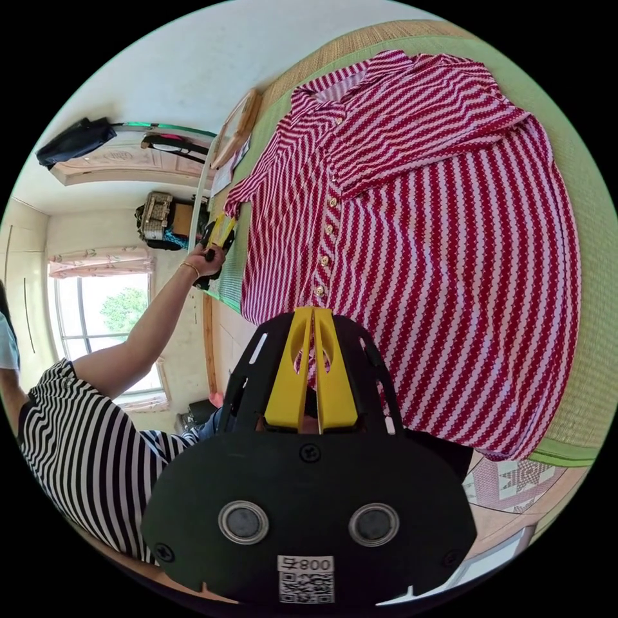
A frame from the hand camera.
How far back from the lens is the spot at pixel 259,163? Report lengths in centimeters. approximately 32.7 cm
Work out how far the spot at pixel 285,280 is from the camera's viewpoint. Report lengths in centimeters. approximately 25.4 cm
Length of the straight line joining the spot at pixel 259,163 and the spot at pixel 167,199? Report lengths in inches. approximately 64.1 in
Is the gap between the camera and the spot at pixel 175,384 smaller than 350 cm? yes
